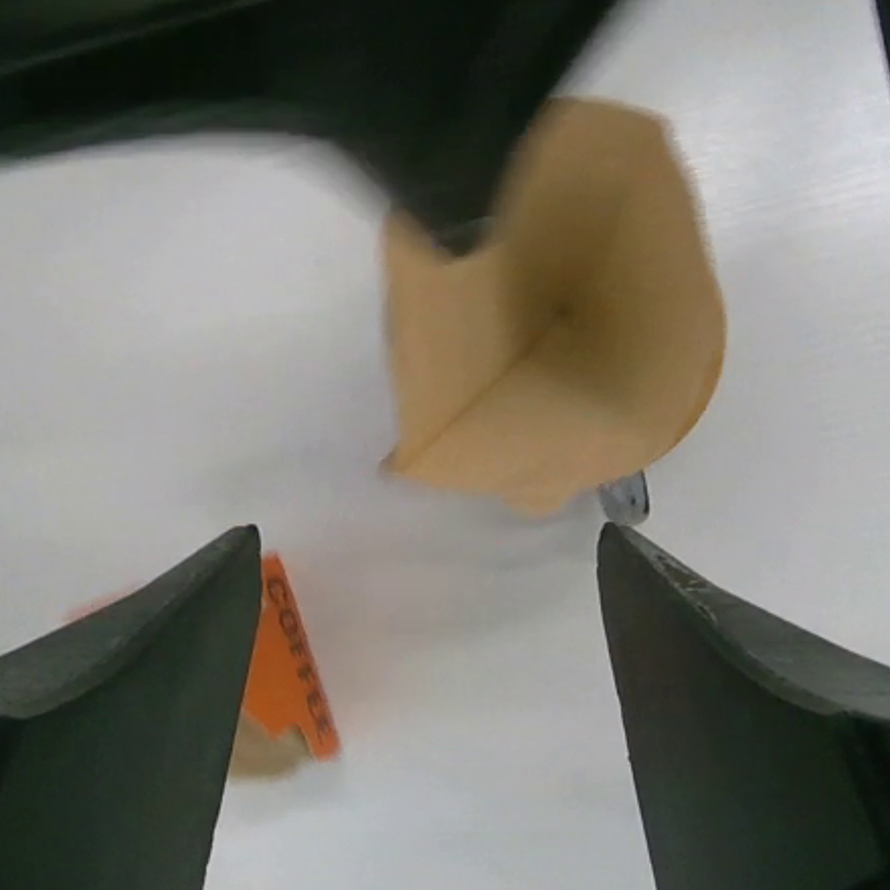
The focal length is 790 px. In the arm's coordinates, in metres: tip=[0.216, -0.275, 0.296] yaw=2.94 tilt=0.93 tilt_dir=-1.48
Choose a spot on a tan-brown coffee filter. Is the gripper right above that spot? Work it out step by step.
Tan-brown coffee filter: pixel (559, 352)
Spot straight below the gripper: (533, 510)
Gap right in the picture ≈ -0.006 m (measured in the arm's xy plane; from this camera angle, the point appears right of the landing spot)
Gap up in the picture ≈ 0.052 m
Picture right, in the arm's axes = (cos(yaw), sin(yaw)) = (cos(2.94), sin(2.94)) = (-0.980, 0.200)
Picture up, in the arm's axes = (-sin(yaw), cos(yaw)) = (-0.200, -0.980)
Move = gap right × picture right + gap up × picture up = -0.006 × (-0.980, 0.200) + 0.052 × (-0.200, -0.980) = (-0.005, -0.052) m
New position = tip + move = (0.216, -0.275) + (-0.005, -0.052) = (0.211, -0.327) m
Length of the move = √((-0.005)² + (-0.052)²) = 0.052 m
Lined up (within 0.02 m)? 0.052 ≥ 0.02, so no
